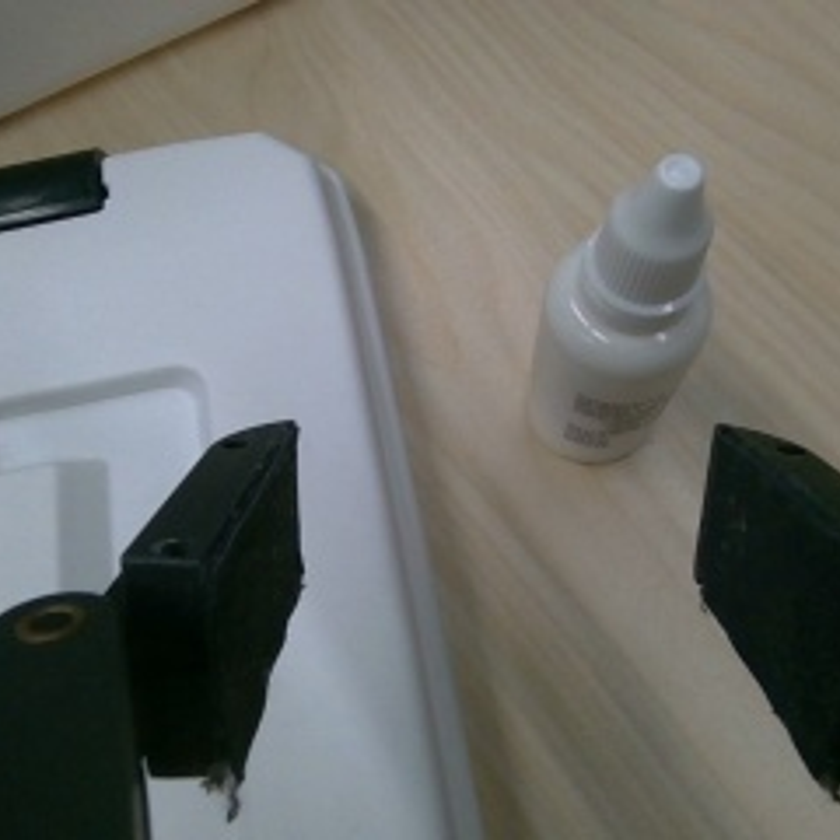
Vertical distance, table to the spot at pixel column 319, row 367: 0.03 m
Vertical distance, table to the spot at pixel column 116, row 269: 0.03 m
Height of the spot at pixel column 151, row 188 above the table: 0.03 m
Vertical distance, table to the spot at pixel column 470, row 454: 0.00 m
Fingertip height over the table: 0.07 m
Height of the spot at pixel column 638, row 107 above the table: 0.00 m
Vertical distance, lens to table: 0.17 m
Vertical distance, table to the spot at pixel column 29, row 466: 0.02 m
